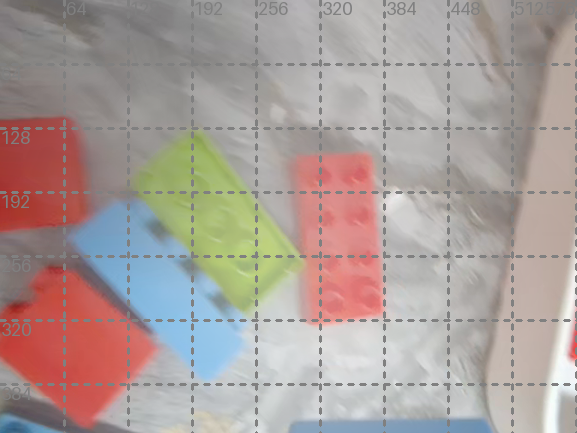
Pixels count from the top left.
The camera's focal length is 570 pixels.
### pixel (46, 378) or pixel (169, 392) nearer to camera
Pixel (46, 378)

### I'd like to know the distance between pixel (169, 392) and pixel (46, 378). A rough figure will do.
2 inches

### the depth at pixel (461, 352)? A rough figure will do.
10 inches

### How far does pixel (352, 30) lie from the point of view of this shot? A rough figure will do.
10 inches

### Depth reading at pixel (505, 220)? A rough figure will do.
11 inches

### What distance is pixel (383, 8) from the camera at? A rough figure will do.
10 inches

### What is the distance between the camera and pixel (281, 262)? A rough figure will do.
9 inches

